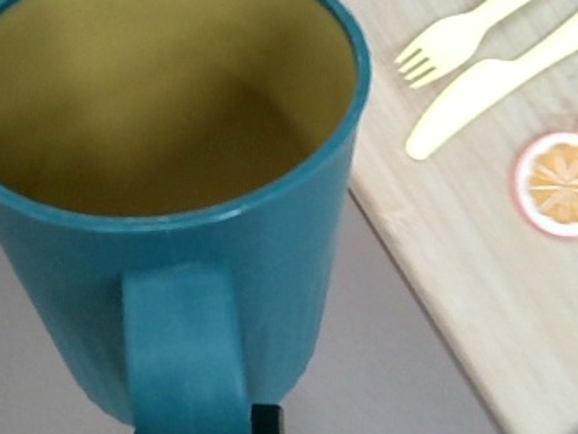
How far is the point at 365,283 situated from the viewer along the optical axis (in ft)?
1.188

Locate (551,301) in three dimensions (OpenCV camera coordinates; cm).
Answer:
(13.9, 4.5, 36.6)

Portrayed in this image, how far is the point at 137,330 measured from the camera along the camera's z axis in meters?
0.103

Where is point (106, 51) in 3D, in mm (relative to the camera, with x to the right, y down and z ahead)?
(-42, -38, 153)

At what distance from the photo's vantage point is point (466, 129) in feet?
1.205

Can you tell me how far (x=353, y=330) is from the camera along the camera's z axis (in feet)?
1.170

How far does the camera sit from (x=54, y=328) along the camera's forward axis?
0.454ft

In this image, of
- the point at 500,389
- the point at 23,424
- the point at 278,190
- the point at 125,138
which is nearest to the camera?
the point at 278,190

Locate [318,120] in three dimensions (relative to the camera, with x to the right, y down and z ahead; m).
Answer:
(0.006, -0.021, 0.147)

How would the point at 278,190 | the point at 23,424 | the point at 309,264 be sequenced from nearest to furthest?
the point at 278,190, the point at 309,264, the point at 23,424

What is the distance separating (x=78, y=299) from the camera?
4.71 inches

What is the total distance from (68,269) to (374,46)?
28.3 cm

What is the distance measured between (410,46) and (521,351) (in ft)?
0.566

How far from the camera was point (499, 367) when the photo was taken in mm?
357

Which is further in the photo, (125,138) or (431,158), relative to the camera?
(431,158)

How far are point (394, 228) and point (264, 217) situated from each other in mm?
251

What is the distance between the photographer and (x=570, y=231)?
0.370 m

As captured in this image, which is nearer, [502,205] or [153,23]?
[153,23]

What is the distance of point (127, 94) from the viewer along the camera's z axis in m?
0.162

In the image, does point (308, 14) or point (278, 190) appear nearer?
point (278, 190)

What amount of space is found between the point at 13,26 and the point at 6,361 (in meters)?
0.228

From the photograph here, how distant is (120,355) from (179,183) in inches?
2.49
